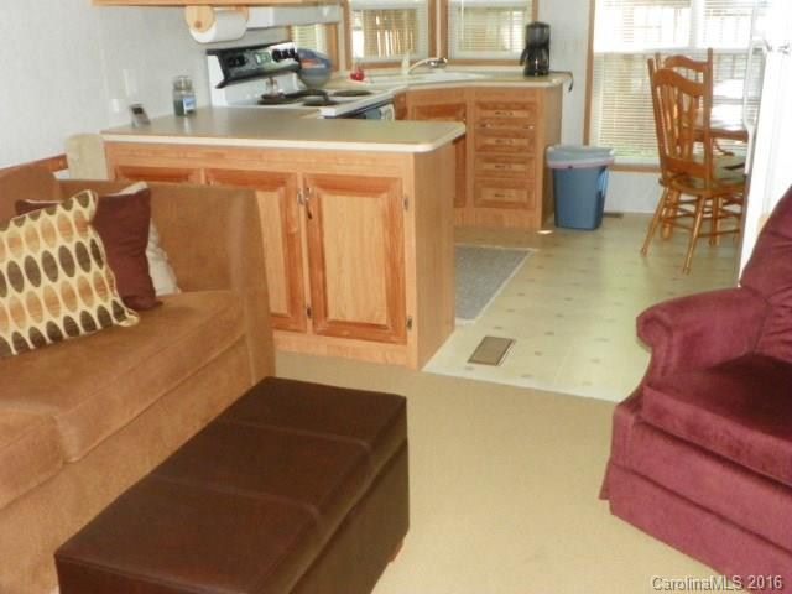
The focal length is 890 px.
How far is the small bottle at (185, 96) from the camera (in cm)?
435.1
